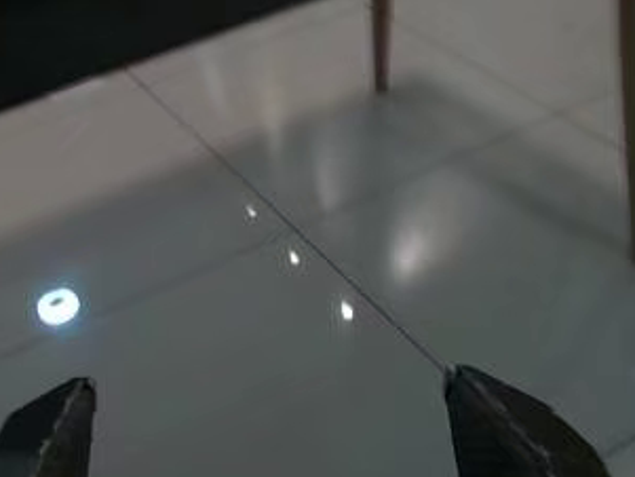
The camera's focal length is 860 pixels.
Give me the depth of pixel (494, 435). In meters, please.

The depth is 0.095 m.

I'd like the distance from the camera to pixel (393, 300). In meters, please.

About 1.172 m.

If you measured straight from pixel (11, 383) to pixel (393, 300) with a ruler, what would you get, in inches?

About 20.3 in, straight-line.

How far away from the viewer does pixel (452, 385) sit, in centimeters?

11.5 cm, roughly.

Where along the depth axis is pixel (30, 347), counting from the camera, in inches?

Somewhere near 43.3 in.

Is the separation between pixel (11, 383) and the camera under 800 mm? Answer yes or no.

no

